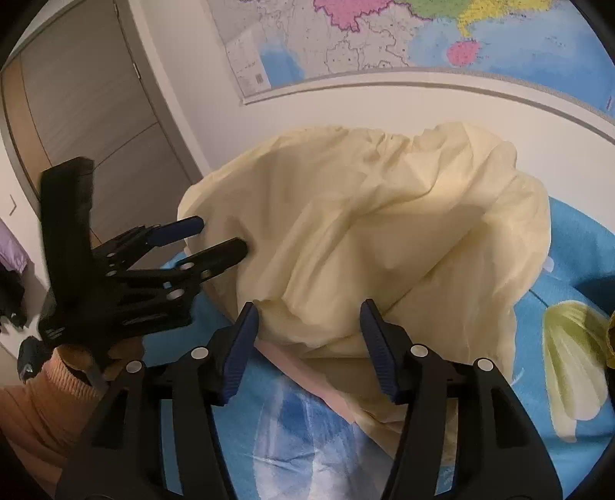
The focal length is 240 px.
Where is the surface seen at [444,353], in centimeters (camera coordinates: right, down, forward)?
(6.6, 5.0, 9.3)

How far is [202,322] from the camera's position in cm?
22.5

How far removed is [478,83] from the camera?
0.14 meters

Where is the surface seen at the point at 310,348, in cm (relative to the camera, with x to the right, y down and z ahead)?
(0.2, 5.3, 12.1)

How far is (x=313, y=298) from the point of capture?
12.4cm

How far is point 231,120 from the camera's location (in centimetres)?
58.5

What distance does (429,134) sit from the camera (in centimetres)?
16.6

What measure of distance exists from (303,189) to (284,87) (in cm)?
31.0

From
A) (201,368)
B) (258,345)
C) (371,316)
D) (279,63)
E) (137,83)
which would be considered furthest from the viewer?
(137,83)

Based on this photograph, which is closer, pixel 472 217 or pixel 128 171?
pixel 472 217

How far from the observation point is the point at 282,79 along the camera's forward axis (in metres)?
0.34

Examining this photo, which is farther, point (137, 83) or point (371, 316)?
point (137, 83)

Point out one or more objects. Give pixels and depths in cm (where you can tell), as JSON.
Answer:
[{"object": "orange sleeve", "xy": [42, 407]}, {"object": "grey wardrobe door", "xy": [84, 100]}, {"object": "bedsheet", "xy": [291, 430], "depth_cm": 13.4}]

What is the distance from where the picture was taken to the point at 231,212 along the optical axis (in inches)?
7.61

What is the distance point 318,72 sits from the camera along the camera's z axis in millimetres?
280

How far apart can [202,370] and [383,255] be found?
0.329 ft

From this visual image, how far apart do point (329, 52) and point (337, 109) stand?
0.306ft

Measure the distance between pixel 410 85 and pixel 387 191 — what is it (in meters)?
0.17
